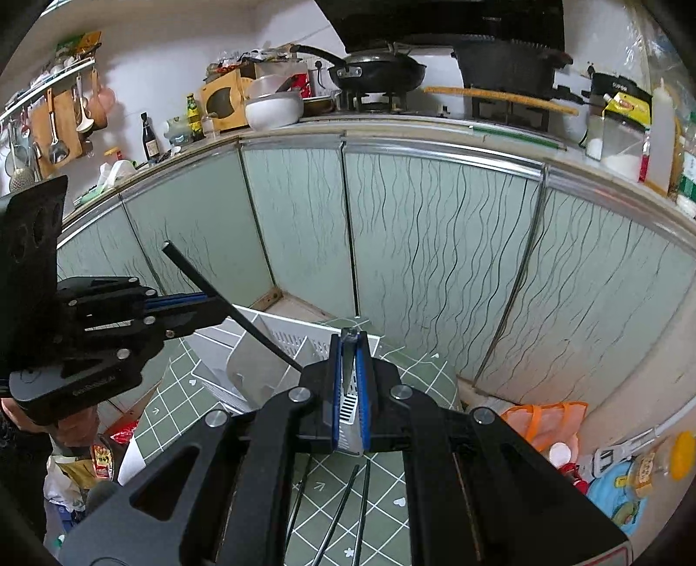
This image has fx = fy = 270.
Quick one: depth of the point at (495, 79)?
44.3 centimetres

Which is closest to the camera between the point at (338, 166) and the point at (534, 259)?
the point at (534, 259)

Find the depth of the point at (174, 202).
69.8 centimetres

Which is further off, the point at (233, 276) or the point at (350, 187)?
the point at (233, 276)

Depth reading at the point at (434, 350)?
77.7 centimetres

